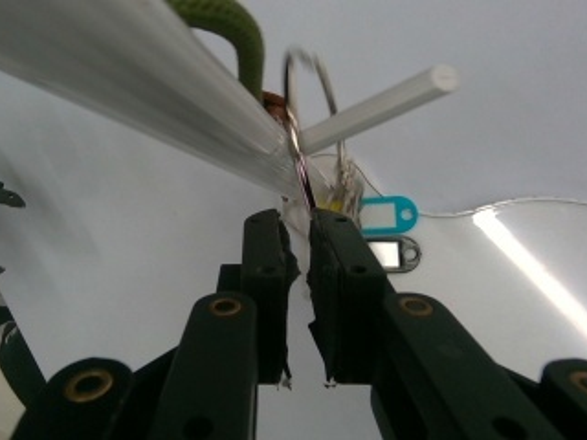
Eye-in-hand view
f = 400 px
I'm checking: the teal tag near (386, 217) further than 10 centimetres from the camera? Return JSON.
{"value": true}
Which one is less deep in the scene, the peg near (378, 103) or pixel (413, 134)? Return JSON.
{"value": "peg near (378, 103)"}
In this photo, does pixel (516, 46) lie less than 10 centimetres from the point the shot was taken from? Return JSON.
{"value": false}
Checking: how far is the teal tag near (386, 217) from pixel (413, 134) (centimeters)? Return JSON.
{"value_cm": 5.6}
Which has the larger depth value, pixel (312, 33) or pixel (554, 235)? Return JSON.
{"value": "pixel (312, 33)"}
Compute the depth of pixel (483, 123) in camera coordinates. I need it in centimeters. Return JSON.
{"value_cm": 24.2}
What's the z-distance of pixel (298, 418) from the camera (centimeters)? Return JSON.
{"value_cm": 26.0}
